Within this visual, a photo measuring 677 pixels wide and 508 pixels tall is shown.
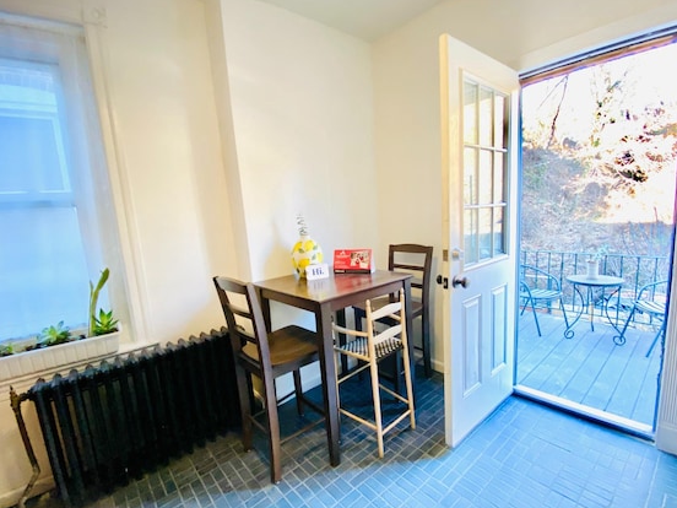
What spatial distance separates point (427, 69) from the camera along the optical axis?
7.64ft

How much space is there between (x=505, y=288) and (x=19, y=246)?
2.69 meters

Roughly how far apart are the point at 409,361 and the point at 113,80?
223 centimetres

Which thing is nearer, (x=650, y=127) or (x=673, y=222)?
(x=673, y=222)

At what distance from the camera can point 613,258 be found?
3.58m

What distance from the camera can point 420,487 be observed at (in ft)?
4.96

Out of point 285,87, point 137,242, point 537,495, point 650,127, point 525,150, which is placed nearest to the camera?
point 537,495

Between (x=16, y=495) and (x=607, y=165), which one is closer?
(x=16, y=495)

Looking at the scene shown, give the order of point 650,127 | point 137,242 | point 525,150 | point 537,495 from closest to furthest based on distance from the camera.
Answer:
point 537,495 → point 137,242 → point 650,127 → point 525,150

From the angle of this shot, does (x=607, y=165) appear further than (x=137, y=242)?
Yes

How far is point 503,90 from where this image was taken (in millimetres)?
1842

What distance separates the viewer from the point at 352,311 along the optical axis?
271 centimetres

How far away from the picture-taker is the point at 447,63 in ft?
4.90

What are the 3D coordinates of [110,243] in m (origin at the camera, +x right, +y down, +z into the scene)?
(-1.28, -0.06, 1.85)

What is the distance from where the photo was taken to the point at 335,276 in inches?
83.5

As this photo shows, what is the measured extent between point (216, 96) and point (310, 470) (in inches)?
89.4

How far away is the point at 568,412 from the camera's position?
1.97 metres

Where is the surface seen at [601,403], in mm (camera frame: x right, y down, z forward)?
(1710, 970, 2048)

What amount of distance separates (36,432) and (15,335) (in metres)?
0.49

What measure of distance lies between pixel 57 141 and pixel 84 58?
47cm

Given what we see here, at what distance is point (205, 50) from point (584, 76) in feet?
11.7

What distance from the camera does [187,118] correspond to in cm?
202

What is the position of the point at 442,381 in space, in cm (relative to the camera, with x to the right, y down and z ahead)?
(80, 97, 244)
